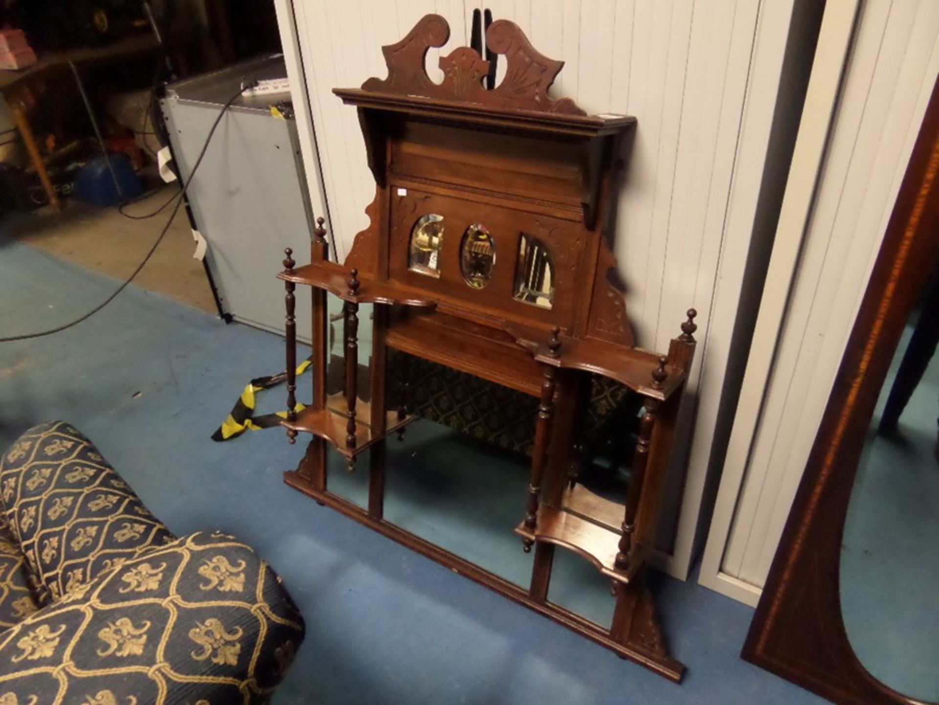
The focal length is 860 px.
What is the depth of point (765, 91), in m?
1.554
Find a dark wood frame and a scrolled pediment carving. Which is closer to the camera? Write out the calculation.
Dark wood frame: at (489, 325), depth ≈ 188.7 cm
Scrolled pediment carving: at (472, 69), depth ≈ 171.4 cm
Compare the depths: 171.4 < 188.7
Closer to the camera: scrolled pediment carving
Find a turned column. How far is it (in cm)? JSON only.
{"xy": [541, 437], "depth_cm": 181.8}
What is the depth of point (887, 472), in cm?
167.3
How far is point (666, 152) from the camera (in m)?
1.685
